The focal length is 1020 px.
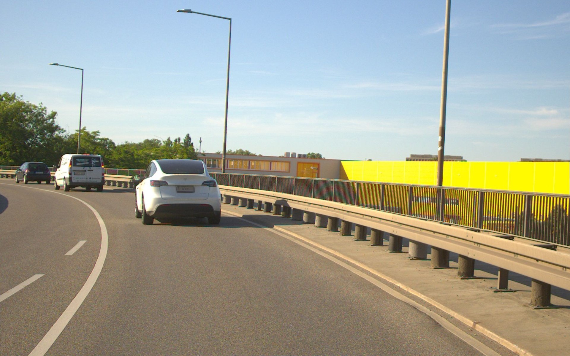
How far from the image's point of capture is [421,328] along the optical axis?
923 centimetres

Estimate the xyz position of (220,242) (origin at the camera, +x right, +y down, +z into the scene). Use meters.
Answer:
(-1.20, 1.29, 19.49)

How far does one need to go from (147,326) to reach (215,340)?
0.97m

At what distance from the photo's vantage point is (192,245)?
18.6 meters

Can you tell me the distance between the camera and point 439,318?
9.90 meters

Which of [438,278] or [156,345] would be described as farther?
[438,278]

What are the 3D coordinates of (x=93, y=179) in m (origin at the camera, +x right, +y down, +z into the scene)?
(-9.33, 0.25, 49.92)

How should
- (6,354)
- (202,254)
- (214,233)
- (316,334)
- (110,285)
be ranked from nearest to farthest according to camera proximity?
1. (6,354)
2. (316,334)
3. (110,285)
4. (202,254)
5. (214,233)

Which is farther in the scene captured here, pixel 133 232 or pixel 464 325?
pixel 133 232

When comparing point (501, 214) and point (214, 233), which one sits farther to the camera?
point (214, 233)

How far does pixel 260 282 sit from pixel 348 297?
66.1 inches

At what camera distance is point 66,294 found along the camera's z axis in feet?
38.0

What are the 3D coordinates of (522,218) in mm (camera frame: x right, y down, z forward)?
(4412, 802, 18716)

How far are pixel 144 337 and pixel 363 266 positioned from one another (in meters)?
6.68

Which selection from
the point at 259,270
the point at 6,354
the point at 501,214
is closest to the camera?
the point at 6,354

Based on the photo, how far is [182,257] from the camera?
53.1ft

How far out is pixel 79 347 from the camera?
819 centimetres

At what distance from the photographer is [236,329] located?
30.0ft

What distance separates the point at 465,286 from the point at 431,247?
343 cm

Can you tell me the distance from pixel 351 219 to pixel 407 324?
11036 mm

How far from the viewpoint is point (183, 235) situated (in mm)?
21094

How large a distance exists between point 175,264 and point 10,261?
2.61m

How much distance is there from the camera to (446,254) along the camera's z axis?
13858 mm
